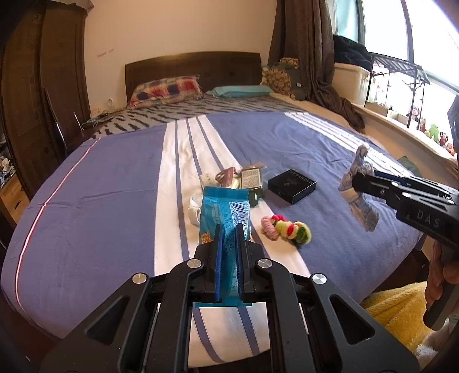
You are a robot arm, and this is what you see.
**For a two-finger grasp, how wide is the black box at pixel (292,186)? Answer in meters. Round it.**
0.08 m

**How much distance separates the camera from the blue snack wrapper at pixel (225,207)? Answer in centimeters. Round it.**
13 cm

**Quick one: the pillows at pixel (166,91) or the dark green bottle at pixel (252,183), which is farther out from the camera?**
the pillows

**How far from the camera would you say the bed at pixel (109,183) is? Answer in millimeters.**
383 mm

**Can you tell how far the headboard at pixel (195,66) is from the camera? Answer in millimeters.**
1496 mm

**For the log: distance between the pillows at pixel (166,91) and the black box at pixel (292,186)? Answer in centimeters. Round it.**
140 cm

